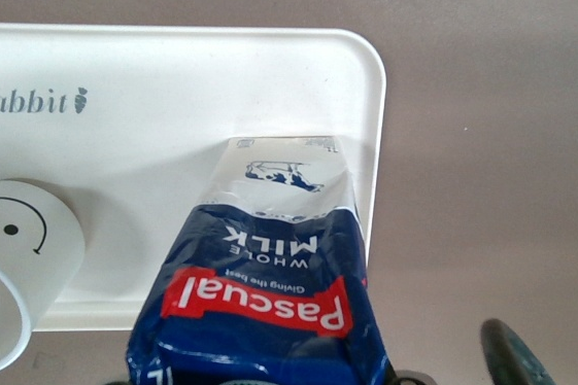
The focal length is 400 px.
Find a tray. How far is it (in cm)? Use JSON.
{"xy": [115, 118], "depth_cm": 25.7}
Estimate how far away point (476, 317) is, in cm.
34.1
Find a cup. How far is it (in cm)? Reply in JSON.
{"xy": [24, 245], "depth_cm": 22.4}
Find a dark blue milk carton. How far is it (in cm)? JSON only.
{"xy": [256, 345], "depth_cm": 10.3}
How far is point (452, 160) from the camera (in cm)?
28.3
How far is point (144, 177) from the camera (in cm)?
27.3
